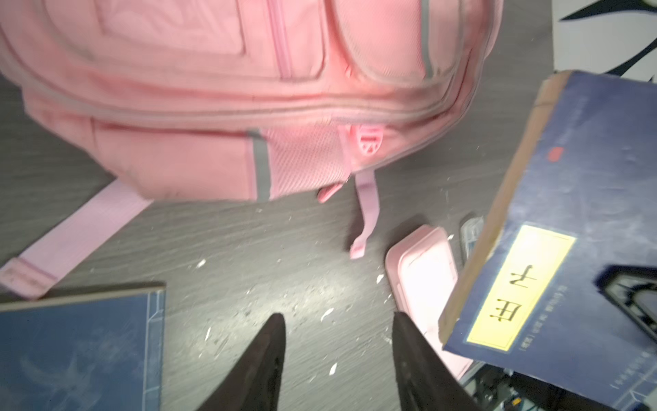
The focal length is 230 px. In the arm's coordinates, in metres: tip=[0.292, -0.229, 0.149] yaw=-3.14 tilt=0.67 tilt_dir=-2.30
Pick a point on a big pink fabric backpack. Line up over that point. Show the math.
Big pink fabric backpack: at (245, 100)
Spot straight below the gripper: (264, 258)
Error right in the picture ≈ -0.024 m
Error up in the picture ≈ 0.115 m
Picture right, in the arm's axes = (cos(yaw), sin(yaw)) = (cos(-3.14), sin(-3.14)) = (-1.000, -0.002)
Picture up, in the arm's axes = (-sin(yaw), cos(yaw)) = (0.002, -1.000)
Move = error right · picture right + error up · picture up = -0.024 · (-1.000, -0.002) + 0.115 · (0.002, -1.000) = (0.024, -0.115) m
Target = tip + move = (0.292, -0.229) + (0.024, -0.115) = (0.316, -0.344) m
Length of the move = √(0.024² + (-0.115)²) = 0.117 m
Lined up before moving (within 0.02 m)? 0.117 ≥ 0.02, so no
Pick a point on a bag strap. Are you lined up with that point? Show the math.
Bag strap: at (97, 220)
Spot straight below the gripper: (264, 258)
Error right in the picture ≈ -0.115 m
Error up in the picture ≈ 0.037 m
Picture right, in the arm's axes = (cos(yaw), sin(yaw)) = (cos(-3.14), sin(-3.14)) = (-1.000, -0.002)
Picture up, in the arm's axes = (-sin(yaw), cos(yaw)) = (0.002, -1.000)
Move = error right · picture right + error up · picture up = -0.115 · (-1.000, -0.002) + 0.037 · (0.002, -1.000) = (0.115, -0.037) m
Target = tip + move = (0.292, -0.229) + (0.115, -0.037) = (0.407, -0.266) m
Length of the move = √(0.115² + (-0.037)²) = 0.121 m
Lined up (within 0.02 m)? 0.121 ≥ 0.02, so no
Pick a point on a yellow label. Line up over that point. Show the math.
Yellow label: at (541, 247)
Spot straight below the gripper: (264, 258)
Error right in the picture ≈ 0.129 m
Error up in the picture ≈ 0.024 m
Picture right, in the arm's axes = (cos(yaw), sin(yaw)) = (cos(-3.14), sin(-3.14)) = (-1.000, -0.002)
Picture up, in the arm's axes = (-sin(yaw), cos(yaw)) = (0.002, -1.000)
Move = error right · picture right + error up · picture up = 0.129 · (-1.000, -0.002) + 0.024 · (0.002, -1.000) = (-0.129, -0.024) m
Target = tip + move = (0.292, -0.229) + (-0.129, -0.024) = (0.163, -0.253) m
Length of the move = √((-0.129)² + (-0.024)²) = 0.131 m
Lined up before moving (within 0.02 m)? 0.131 ≥ 0.02, so no
